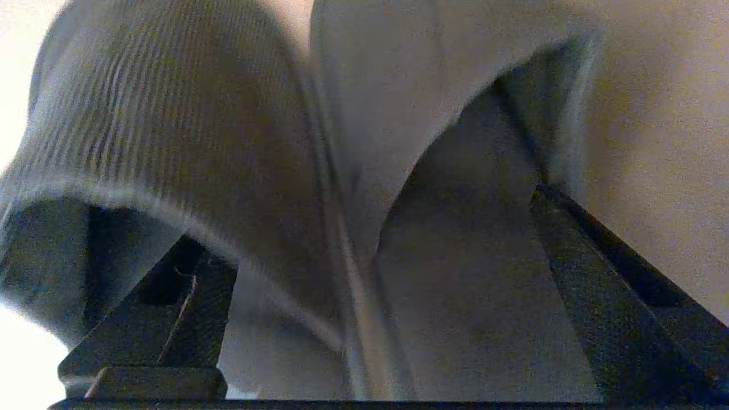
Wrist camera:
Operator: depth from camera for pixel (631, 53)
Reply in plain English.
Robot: In camera coordinates, pixel (631, 53) has a depth of 158 mm.
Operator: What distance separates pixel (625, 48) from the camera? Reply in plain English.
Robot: As far as I can tell, pixel (625, 48) is 160 mm from the camera.
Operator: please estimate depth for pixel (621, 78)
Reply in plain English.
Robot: The depth of pixel (621, 78) is 159 mm.
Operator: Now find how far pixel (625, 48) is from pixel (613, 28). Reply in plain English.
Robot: A string stretched from pixel (613, 28) to pixel (625, 48) would measure 11 mm.
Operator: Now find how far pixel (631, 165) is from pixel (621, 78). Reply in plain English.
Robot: The distance from pixel (621, 78) to pixel (631, 165) is 41 mm.
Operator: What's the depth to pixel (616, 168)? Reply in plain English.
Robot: Measured from the camera, pixel (616, 168) is 152 mm away.
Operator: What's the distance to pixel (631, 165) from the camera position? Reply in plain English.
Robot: Pixel (631, 165) sits 148 mm from the camera.
